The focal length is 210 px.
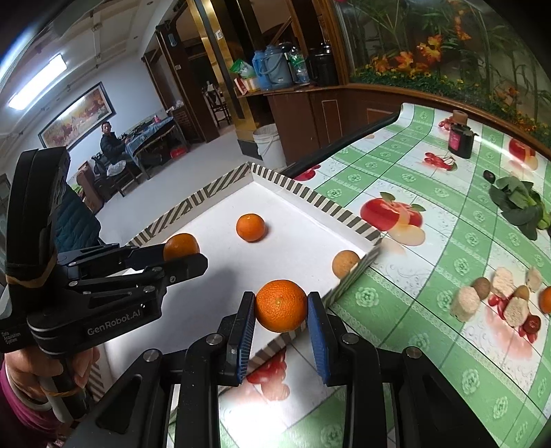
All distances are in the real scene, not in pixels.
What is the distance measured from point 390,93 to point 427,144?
2.888 ft

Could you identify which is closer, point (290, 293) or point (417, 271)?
point (290, 293)

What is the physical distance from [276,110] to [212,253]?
1.550 m

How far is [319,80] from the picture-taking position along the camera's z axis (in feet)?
3.446

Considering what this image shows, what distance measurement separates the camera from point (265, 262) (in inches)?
8.89

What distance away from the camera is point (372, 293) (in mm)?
181

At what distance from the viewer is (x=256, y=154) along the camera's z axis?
2.140 meters

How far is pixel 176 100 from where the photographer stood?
3.194 meters

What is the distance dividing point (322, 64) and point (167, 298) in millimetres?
1448

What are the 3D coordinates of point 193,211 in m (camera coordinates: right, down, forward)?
(-0.122, -0.049, 0.288)

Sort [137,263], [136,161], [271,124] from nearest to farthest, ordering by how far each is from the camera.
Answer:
[137,263]
[271,124]
[136,161]

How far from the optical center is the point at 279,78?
1160 mm

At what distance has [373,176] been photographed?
0.958ft

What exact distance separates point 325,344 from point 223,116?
15.560 ft

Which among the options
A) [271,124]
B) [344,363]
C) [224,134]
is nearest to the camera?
[344,363]

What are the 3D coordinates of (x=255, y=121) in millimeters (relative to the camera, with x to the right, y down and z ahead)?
(-209, -1201, 1815)

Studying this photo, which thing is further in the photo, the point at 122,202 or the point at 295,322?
the point at 122,202

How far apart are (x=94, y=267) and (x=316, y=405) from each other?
20.7cm

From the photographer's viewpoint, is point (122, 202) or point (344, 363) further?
point (122, 202)

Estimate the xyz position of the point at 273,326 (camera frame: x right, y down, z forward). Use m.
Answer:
(-0.002, 0.044, 0.109)

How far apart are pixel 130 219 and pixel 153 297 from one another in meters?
2.798

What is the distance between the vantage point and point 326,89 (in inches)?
40.88

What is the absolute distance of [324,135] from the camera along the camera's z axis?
4.379ft
